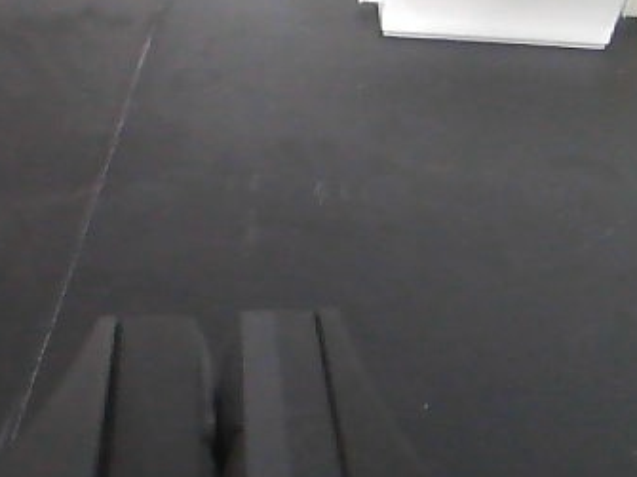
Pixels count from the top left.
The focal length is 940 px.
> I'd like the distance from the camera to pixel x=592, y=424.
32.9 cm
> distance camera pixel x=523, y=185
43.8 cm
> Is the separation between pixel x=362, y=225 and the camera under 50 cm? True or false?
true
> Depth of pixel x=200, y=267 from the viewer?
37.0 cm
